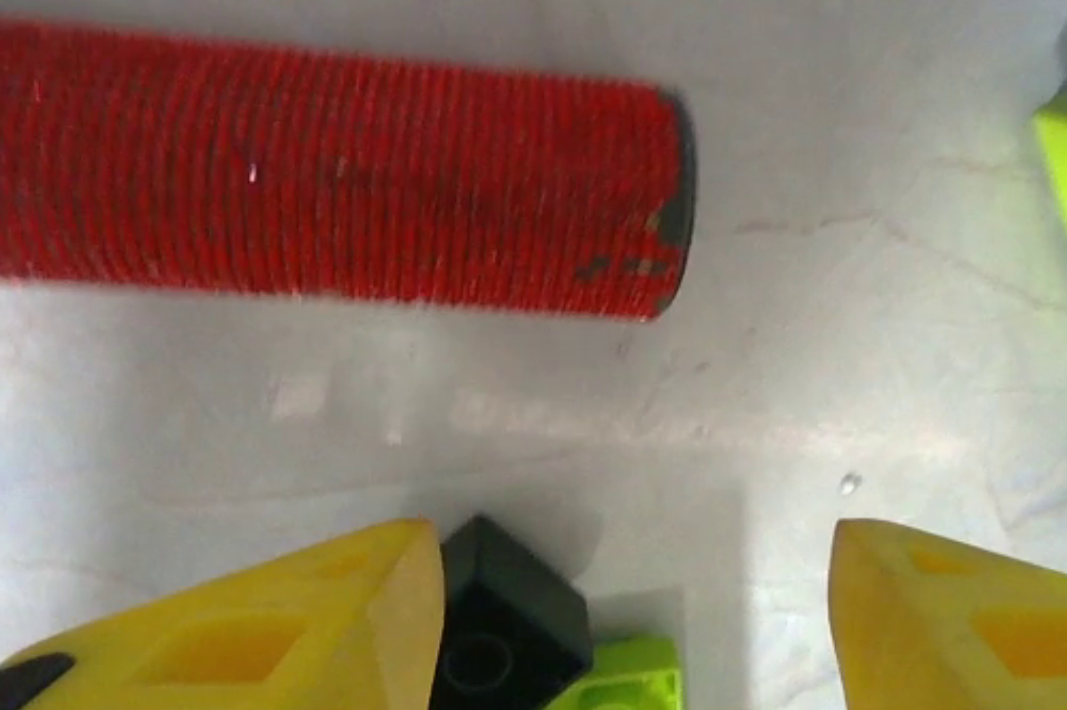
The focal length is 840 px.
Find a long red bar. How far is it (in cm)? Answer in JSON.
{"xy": [323, 186], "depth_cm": 11.2}
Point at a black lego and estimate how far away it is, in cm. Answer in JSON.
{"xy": [502, 662], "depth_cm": 15.7}
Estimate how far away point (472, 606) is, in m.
0.151
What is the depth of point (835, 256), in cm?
16.5
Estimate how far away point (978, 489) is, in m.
0.186
